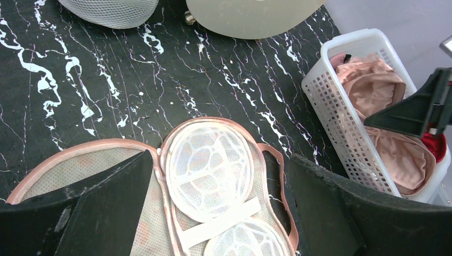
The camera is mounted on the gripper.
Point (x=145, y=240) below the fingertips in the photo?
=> yes
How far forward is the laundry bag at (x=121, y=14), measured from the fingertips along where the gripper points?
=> 25.6 centimeters
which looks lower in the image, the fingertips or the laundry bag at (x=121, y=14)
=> the fingertips
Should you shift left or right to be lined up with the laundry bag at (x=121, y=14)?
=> left
